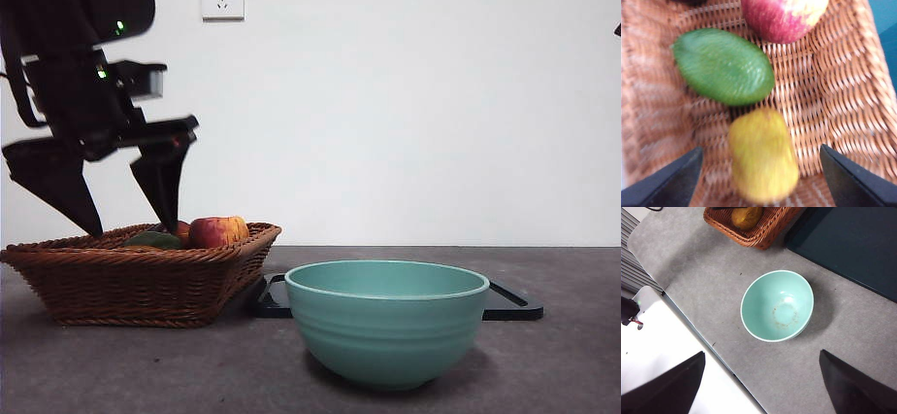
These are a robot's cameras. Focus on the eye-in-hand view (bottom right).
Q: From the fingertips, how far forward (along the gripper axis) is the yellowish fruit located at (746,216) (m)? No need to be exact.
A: 0.35
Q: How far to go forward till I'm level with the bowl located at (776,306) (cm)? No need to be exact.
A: 23
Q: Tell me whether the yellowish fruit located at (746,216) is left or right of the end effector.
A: left
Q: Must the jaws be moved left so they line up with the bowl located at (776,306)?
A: no
